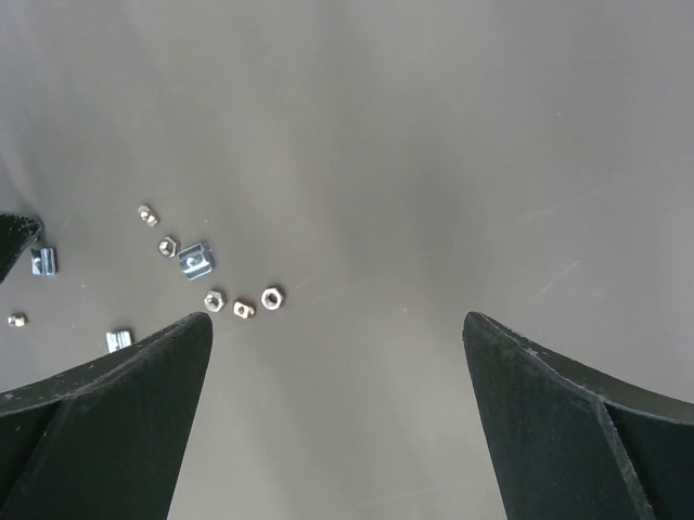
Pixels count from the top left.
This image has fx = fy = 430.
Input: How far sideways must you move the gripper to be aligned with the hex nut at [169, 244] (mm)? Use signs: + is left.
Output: +115
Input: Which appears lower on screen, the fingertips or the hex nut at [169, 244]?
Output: The fingertips
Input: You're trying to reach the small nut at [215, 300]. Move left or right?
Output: left
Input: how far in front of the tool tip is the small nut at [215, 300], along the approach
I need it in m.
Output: 0.082
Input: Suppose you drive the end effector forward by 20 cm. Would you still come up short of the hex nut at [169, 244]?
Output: Nope
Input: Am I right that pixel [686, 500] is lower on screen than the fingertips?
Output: Yep
